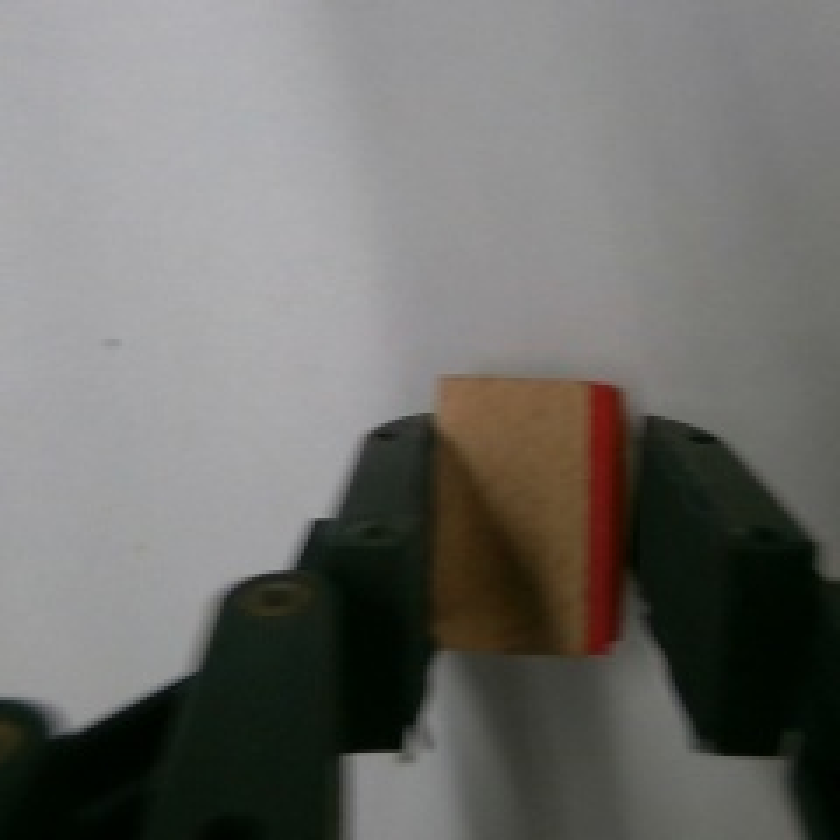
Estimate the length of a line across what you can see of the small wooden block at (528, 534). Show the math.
Physical span ≈ 2.9 cm
Endpoints: (526, 651), (532, 378)
Apparent span = √((532 - 526)² + (651 - 378)²) = 273 px
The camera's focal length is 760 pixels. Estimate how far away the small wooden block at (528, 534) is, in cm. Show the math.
Distance from the camera = focal length · physical span / apparent span = 760 · 2.9 / 273 = 8.1 cm
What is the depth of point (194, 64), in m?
0.126
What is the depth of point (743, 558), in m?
0.066
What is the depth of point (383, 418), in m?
0.116
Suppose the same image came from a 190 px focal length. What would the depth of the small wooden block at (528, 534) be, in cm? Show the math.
Distance from the camera = focal length · physical span / apparent span = 190 · 2.9 / 273 = 2.0 cm
